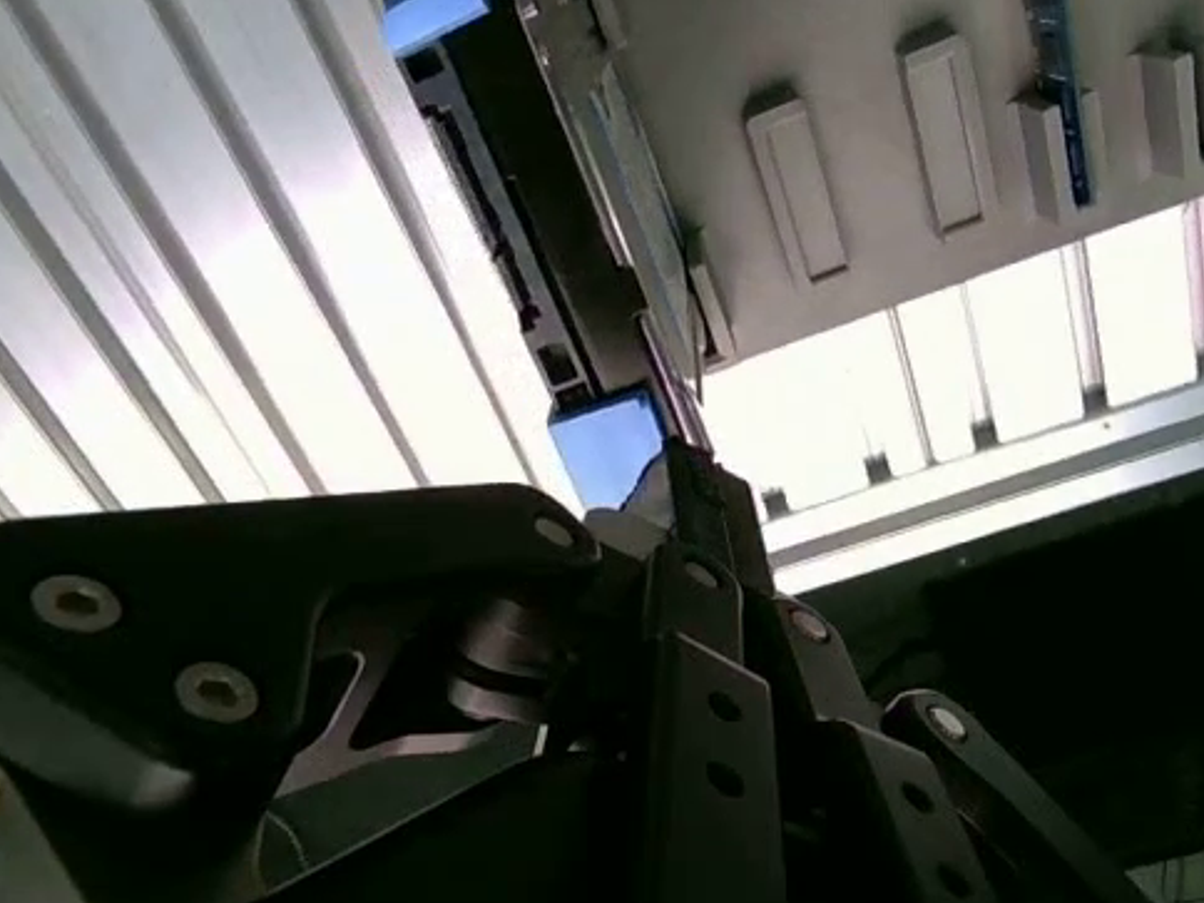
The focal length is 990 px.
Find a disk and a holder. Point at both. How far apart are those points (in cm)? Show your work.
Disk: pixel (553, 212), depth ≈ 17.0 cm
Holder: pixel (973, 135), depth ≈ 28.7 cm
Offset in the image plane ≈ 13.3 cm
Depth offset = 28.7 - 17.0 = 11.7 cm
Straight-line distance = sqrt(offset in the image plane^2 + depth offset^2) = sqrt(13.3^2 + 11.7^2) = 17.7 cm
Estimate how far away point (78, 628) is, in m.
0.073
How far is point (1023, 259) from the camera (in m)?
0.316
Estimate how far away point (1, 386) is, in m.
0.350
